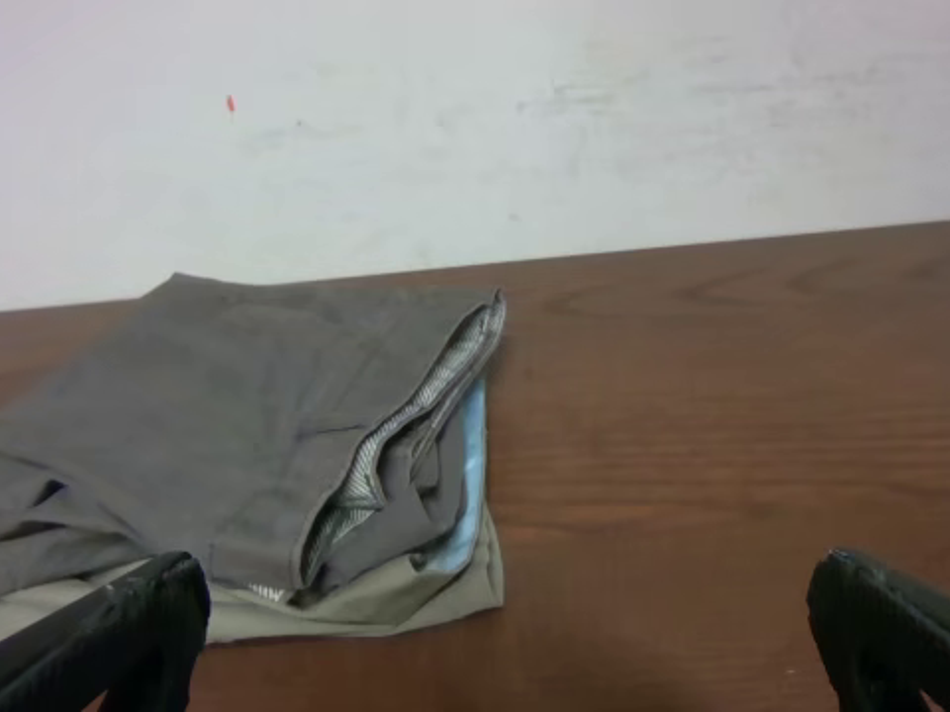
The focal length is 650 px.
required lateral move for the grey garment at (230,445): left
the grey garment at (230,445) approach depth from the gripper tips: 0.180 m
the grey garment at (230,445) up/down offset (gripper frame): down by 0.097 m
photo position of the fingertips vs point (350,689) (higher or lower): higher
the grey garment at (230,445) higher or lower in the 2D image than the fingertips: higher
